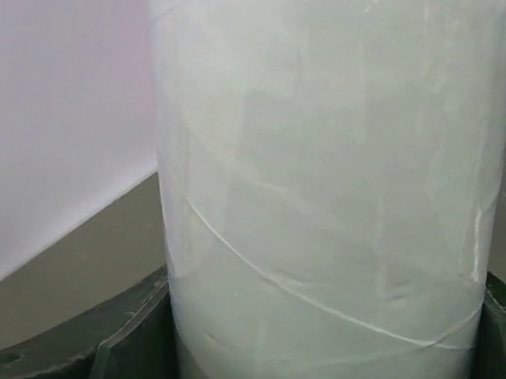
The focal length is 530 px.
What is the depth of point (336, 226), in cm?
7.3
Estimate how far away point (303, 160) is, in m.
0.070
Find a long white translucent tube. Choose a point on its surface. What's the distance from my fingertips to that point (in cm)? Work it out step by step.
Where the fingertips would meet: at (322, 259), depth ~ 14.9 cm
Long white translucent tube: at (337, 2), depth ~ 6.4 cm
Ahead = object depth - fingertip depth = 6.4 - 14.9 = -8.5 cm
Right of the fingertips ~ 0.1 cm
Down from the fingertips ~ -4.2 cm
Total distance = sqrt(ahead**2 + right**2 + down**2) = sqrt((-8.5)**2 + 0.1**2 + (-4.2)**2) = 9.5 cm
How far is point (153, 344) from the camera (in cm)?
9.6
